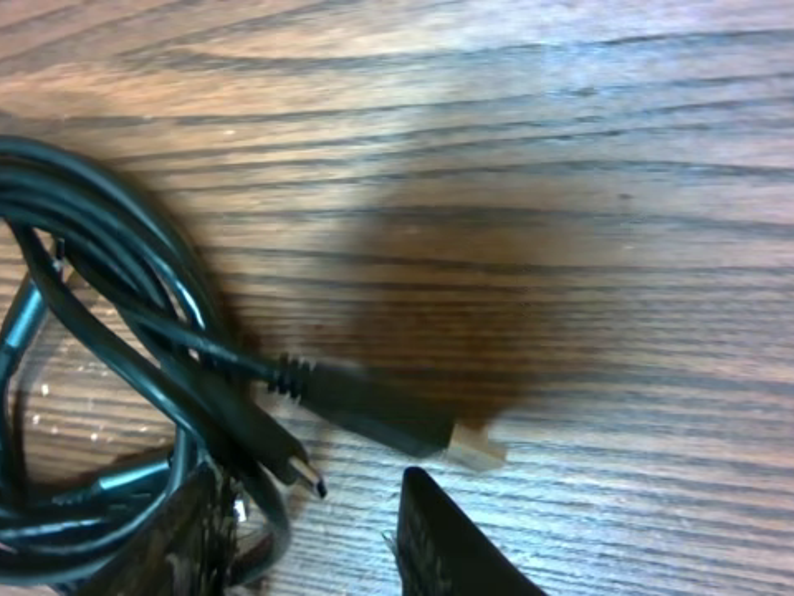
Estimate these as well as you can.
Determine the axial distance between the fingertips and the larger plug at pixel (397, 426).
22 mm
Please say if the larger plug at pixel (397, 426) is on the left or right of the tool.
right
